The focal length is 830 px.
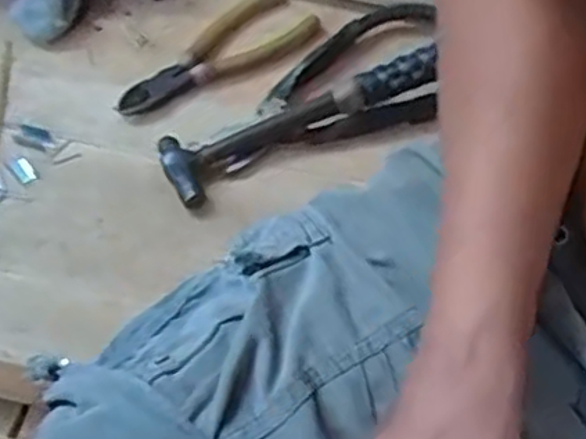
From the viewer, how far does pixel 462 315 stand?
314 millimetres

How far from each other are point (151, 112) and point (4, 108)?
0.107 metres

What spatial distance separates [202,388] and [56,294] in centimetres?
16.9

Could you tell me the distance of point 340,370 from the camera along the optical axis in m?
0.383

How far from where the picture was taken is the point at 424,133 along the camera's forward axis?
0.594 metres

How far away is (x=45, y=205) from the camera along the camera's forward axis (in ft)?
1.780

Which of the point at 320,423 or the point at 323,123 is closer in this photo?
the point at 320,423

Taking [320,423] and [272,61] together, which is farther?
[272,61]

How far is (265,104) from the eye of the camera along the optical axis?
59.0 centimetres

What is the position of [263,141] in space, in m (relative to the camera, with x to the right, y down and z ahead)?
(-0.020, -0.053, 0.566)

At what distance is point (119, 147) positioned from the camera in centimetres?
57.2

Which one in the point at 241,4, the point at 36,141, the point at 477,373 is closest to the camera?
the point at 477,373

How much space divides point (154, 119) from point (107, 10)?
11.8 centimetres

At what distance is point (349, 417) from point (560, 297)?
0.358 feet

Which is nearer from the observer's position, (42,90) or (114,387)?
(114,387)

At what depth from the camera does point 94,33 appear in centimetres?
62.3

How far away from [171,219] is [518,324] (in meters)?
0.282

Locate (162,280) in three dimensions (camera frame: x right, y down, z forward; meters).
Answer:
(-0.082, 0.039, 0.524)

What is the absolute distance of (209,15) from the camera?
64.5 centimetres

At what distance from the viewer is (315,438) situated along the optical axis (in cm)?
37.0

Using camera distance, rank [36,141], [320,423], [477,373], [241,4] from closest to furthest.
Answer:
[477,373] → [320,423] → [36,141] → [241,4]

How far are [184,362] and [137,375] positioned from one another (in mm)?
23

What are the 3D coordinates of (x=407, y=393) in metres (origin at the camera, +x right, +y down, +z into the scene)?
(0.044, 0.068, 0.321)
